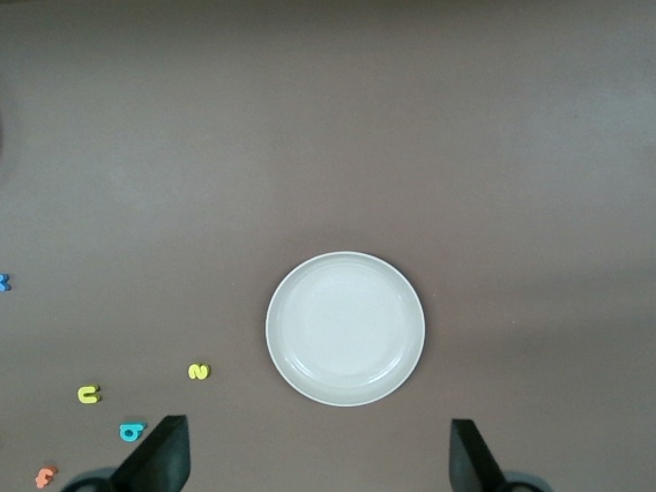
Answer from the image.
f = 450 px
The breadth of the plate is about 19.8 centimeters.
